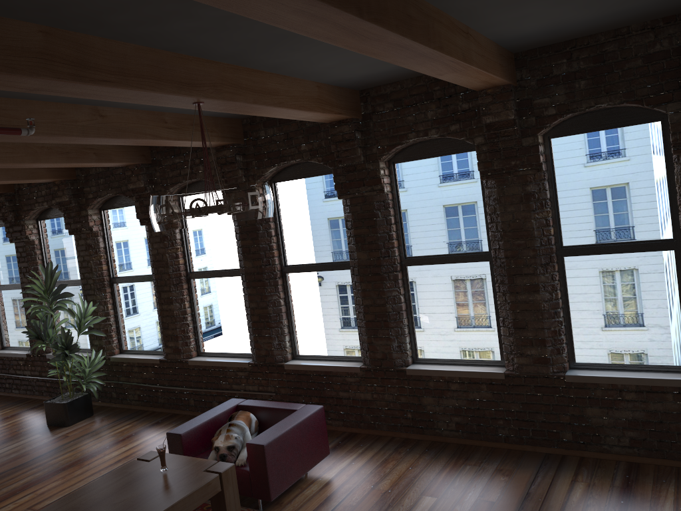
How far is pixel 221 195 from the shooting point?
356 centimetres

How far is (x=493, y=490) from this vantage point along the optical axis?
455cm

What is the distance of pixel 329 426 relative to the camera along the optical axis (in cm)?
622

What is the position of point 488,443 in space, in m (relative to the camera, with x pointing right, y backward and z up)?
(1.34, -5.33, -1.95)

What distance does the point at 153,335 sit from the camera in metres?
7.74

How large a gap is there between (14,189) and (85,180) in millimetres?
1635

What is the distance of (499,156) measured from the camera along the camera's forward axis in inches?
196

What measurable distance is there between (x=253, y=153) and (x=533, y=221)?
3.00m

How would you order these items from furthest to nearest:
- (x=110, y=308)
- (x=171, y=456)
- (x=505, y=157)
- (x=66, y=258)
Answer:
(x=66, y=258), (x=110, y=308), (x=505, y=157), (x=171, y=456)

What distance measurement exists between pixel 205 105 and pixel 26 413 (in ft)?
21.1

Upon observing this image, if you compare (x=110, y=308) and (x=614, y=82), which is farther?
(x=110, y=308)

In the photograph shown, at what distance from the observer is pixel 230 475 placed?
428 centimetres

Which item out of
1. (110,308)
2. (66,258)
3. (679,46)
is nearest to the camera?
(679,46)

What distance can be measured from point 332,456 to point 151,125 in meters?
3.48

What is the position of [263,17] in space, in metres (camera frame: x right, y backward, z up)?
(-0.31, -2.37, 0.85)

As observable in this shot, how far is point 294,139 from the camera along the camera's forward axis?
19.8 ft

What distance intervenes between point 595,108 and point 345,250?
8.94ft

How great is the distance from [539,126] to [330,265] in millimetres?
2534

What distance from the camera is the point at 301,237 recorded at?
6.41 m

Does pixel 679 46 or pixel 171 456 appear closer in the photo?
pixel 679 46

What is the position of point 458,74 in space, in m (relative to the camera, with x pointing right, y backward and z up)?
(0.82, -4.07, 1.06)

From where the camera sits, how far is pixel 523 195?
195 inches

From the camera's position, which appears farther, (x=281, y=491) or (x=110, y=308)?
(x=110, y=308)
